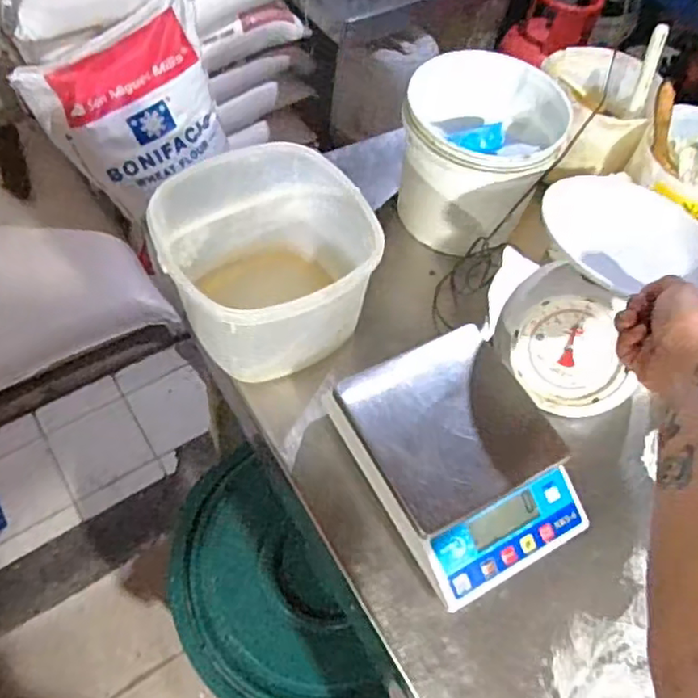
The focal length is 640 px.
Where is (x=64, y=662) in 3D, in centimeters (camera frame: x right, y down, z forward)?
(-56.3, 61.9, 126.9)

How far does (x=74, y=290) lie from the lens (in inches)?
57.06

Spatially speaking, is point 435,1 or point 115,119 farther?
point 435,1

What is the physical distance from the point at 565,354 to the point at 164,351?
3.590 feet

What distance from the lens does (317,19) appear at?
165.7 cm

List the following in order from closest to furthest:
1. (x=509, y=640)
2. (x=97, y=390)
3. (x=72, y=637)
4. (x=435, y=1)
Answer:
1. (x=509, y=640)
2. (x=72, y=637)
3. (x=97, y=390)
4. (x=435, y=1)

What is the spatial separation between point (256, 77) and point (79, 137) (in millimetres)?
539

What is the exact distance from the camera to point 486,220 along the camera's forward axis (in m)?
0.784

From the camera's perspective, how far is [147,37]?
138.2 centimetres

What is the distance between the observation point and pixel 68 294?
4.748 ft

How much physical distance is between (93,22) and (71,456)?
3.091 feet

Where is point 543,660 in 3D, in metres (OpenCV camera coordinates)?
(0.184, 0.295, 0.607)

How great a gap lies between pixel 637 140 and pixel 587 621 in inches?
23.65

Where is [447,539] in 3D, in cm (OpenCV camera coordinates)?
(9.2, 17.7, 59.7)

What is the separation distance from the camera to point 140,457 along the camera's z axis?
4.754 ft

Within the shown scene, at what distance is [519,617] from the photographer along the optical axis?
2.061 feet

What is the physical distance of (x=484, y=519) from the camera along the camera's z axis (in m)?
0.610

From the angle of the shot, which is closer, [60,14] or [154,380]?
[60,14]

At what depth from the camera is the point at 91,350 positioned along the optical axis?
151.1 cm

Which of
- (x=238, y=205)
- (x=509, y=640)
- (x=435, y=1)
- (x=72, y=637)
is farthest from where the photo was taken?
(x=435, y=1)

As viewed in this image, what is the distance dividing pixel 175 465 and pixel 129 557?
0.212 m

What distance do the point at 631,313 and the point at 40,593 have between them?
4.240ft
